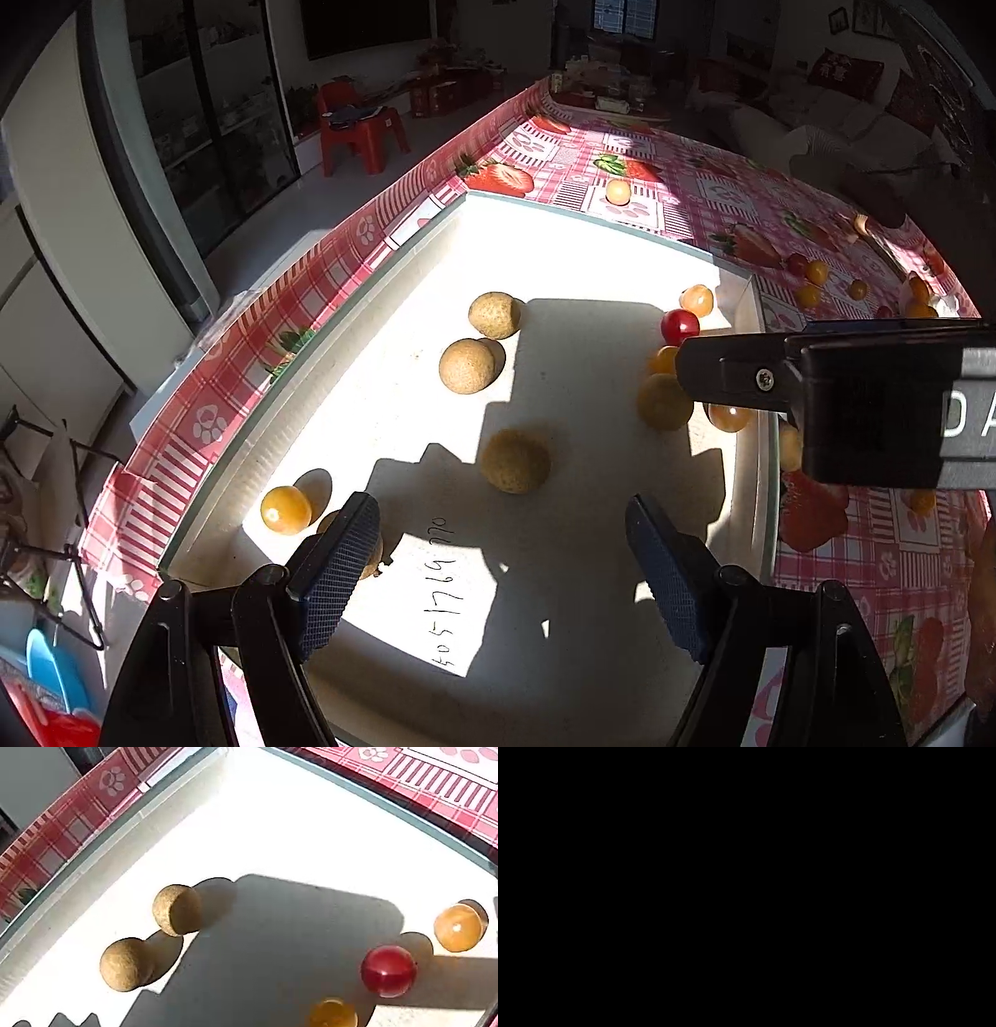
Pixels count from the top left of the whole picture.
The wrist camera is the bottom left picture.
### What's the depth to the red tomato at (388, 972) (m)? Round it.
0.17 meters

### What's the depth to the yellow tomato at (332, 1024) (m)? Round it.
0.16 meters

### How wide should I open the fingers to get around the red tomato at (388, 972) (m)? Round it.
0.02 meters

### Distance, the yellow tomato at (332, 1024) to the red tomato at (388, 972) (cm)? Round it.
3 centimeters

